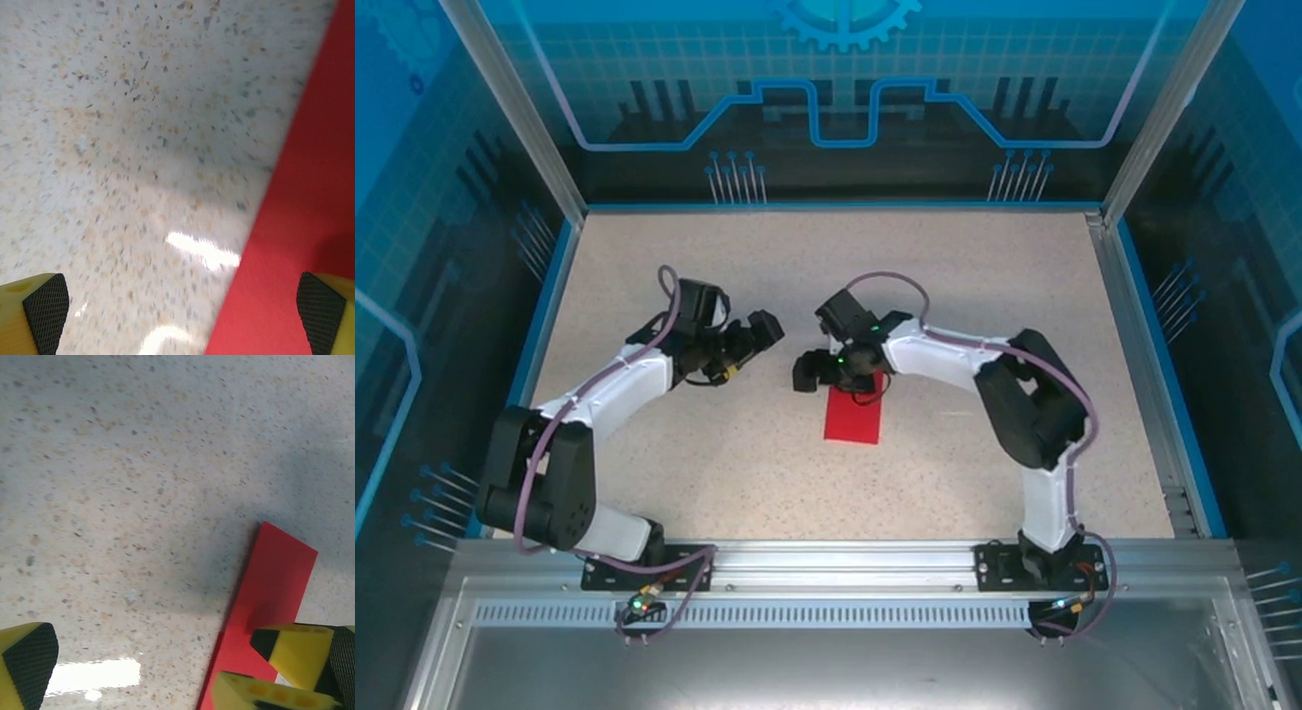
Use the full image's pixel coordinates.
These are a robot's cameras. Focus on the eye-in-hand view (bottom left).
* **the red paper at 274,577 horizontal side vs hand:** right
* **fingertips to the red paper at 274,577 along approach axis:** 151 millimeters
